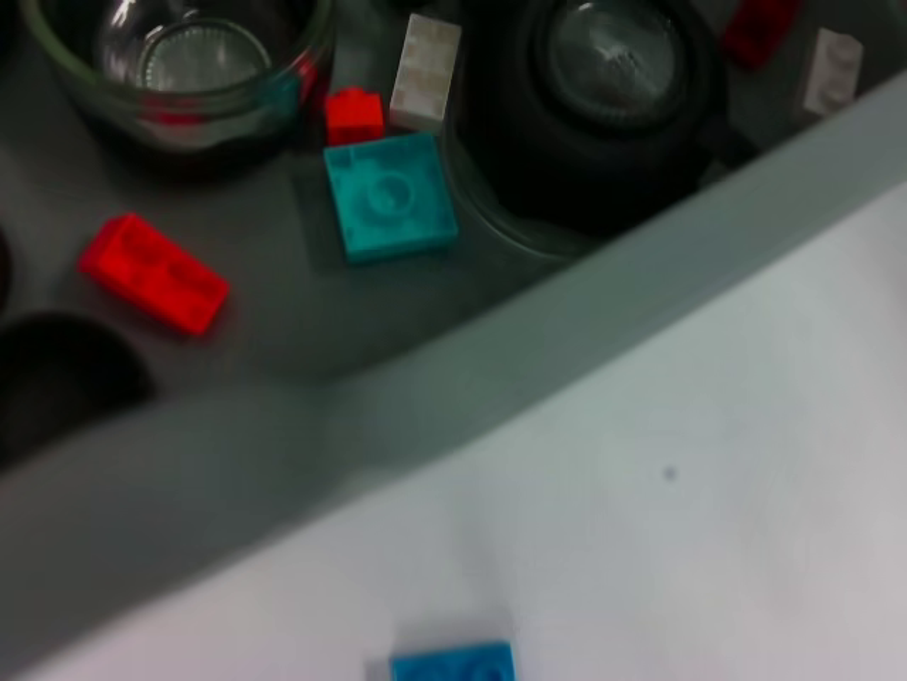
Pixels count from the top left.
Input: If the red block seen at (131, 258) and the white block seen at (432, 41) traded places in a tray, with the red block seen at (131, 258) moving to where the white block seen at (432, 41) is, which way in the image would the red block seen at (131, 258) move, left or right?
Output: right
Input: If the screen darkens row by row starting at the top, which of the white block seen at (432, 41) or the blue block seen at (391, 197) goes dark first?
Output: the white block
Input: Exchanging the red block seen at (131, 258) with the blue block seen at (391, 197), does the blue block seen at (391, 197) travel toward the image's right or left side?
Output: left
